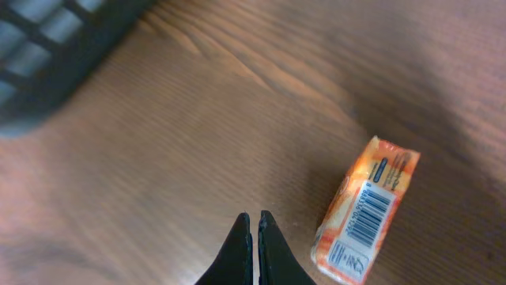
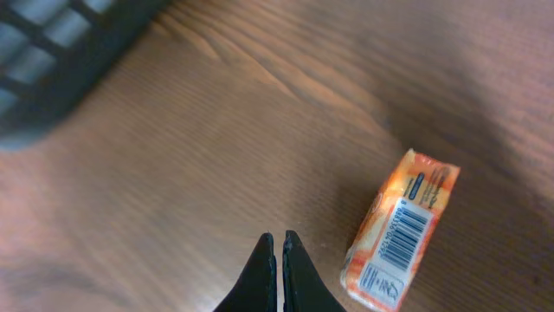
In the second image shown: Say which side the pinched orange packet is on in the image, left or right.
right
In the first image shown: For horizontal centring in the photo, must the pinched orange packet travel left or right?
left
